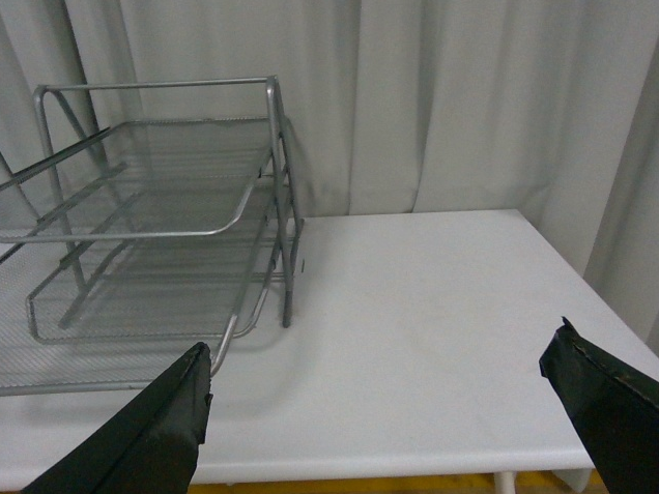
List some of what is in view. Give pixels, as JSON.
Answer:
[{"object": "rack", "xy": [152, 205]}]

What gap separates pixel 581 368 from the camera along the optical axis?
86 millimetres

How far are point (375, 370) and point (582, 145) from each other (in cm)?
46.7

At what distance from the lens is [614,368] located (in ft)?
0.262

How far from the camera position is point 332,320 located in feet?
1.642

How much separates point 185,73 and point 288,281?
0.347 meters

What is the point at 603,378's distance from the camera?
79 millimetres

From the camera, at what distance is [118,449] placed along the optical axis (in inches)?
2.61

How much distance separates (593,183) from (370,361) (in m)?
0.455

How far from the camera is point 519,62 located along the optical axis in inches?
23.23

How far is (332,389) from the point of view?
1.350 feet

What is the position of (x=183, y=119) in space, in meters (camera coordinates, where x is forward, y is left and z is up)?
(0.620, 0.219, 0.192)

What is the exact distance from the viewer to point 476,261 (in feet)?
1.979

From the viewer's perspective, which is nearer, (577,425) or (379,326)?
(577,425)

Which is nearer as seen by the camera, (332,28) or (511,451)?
(511,451)

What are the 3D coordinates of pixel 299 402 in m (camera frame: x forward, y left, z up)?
(0.399, 0.029, -0.151)

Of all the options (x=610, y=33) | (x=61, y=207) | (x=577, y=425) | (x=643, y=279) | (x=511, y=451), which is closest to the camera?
(x=577, y=425)

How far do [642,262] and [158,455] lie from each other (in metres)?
0.790
